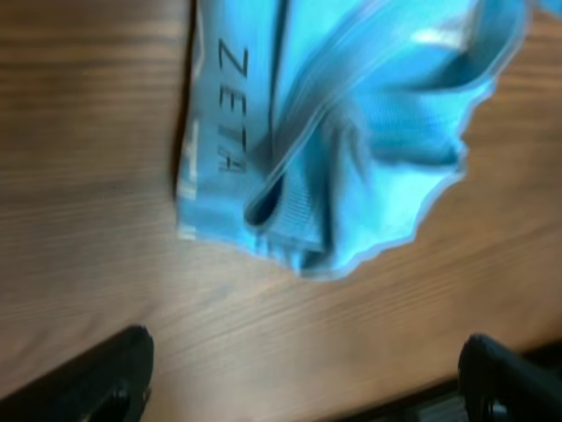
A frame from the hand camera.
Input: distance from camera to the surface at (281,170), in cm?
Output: 14.7
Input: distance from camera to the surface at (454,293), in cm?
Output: 34.3
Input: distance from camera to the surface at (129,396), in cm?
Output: 8.7
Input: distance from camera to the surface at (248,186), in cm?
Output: 18.4
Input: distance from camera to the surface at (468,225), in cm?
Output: 30.3
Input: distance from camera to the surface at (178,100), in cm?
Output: 19.6
